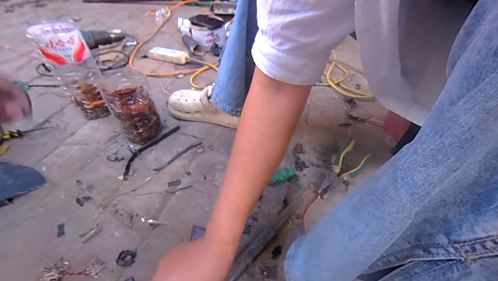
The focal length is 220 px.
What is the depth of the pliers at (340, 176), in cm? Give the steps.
Opposite edges: (318, 197), (371, 154)
True span parallel to the image plane ~ 16.2 cm
Apparent span = sqrt((371 - 318)**2 + (197 - 154)**2) = 68 px
Depth = focal length * true span / apparent span = 220 * 16.2 / 68 = 52.4 cm
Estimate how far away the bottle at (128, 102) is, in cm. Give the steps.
Opposite edges: (113, 70), (148, 141)
True span parallel to the image plane ~ 19.8 cm
Apparent span = sqrt((148 - 113)**2 + (141 - 70)**2) = 79 px
Depth = focal length * true span / apparent span = 220 * 19.8 / 79 = 55.1 cm
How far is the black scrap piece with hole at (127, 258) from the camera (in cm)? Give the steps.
Opposite edges: (115, 260), (135, 260)
True span parallel to the image plane ~ 3.5 cm
Apparent span = 135 - 115 = 20 px
Depth = focal length * true span / apparent span = 220 * 3.5 / 20 = 38.5 cm
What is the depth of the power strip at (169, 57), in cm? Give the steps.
Opposite edges: (147, 52), (190, 60)
True span parallel to the image plane ~ 17.6 cm
Apparent span = sqrt((190 - 147)**2 + (60 - 52)**2) = 44 px
Depth = focal length * true span / apparent span = 220 * 17.6 / 44 = 88.0 cm
